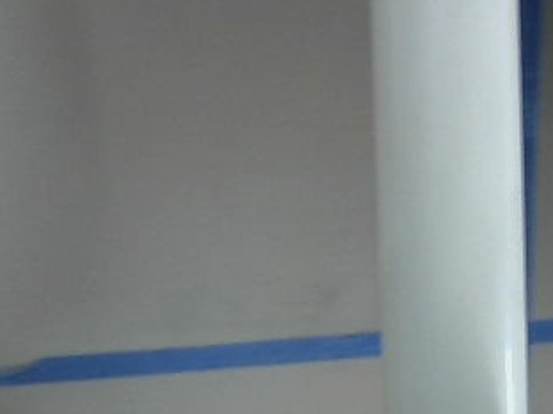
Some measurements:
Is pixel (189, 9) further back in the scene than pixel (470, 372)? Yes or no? yes
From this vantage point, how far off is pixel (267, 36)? 26.4 cm
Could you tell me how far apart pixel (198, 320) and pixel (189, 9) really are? 10.0 cm
